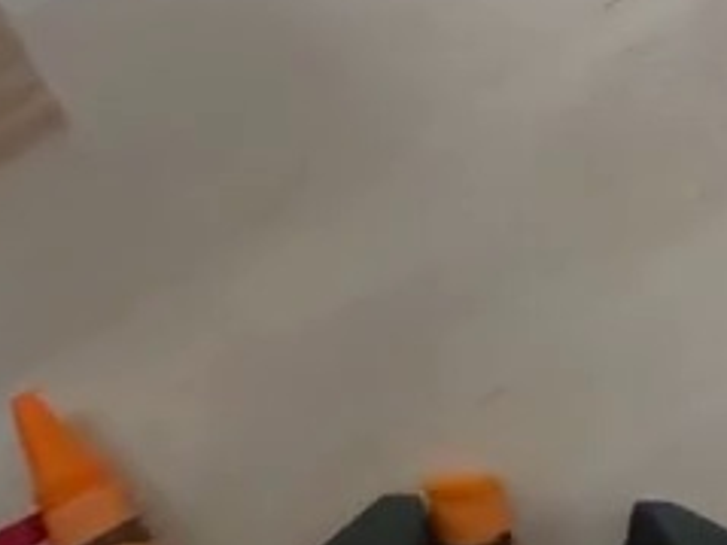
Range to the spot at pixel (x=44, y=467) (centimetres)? 10.7
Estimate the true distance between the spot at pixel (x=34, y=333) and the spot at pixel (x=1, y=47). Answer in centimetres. 3.3
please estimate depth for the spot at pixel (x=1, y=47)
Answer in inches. 4.6
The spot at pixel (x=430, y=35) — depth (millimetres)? 113
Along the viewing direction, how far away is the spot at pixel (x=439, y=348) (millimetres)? 110
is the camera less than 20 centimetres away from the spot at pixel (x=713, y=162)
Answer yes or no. Yes.
